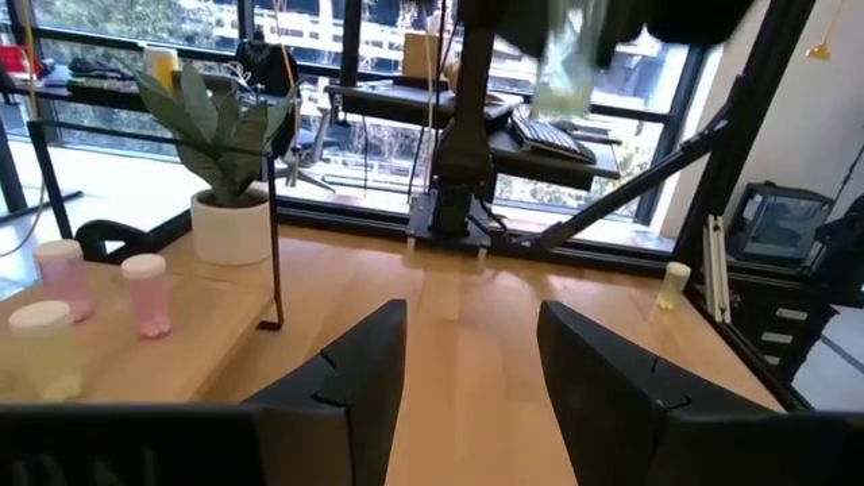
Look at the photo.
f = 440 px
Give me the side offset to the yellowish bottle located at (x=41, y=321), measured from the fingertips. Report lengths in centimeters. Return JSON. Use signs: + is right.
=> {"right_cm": -23.4}
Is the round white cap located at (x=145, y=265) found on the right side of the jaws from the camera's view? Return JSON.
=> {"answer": false}
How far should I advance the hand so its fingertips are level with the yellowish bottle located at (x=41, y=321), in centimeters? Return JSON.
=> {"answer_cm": 11.8}
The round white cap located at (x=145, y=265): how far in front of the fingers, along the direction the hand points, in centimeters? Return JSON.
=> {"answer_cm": 19.1}
